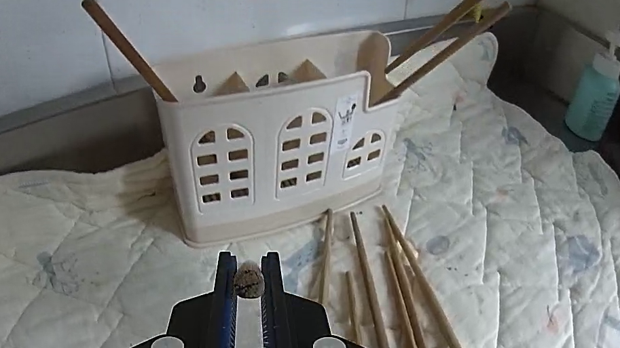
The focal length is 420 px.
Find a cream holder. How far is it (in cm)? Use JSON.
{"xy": [282, 155], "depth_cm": 30.6}
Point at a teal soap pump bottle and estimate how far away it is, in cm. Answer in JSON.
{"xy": [594, 91], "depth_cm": 42.0}
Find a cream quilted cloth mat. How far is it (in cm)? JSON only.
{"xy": [553, 264], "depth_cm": 30.1}
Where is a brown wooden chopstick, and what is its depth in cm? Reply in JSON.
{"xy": [249, 282], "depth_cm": 12.2}
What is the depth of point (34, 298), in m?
0.299
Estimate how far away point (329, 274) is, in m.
0.315
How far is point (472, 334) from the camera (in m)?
0.264
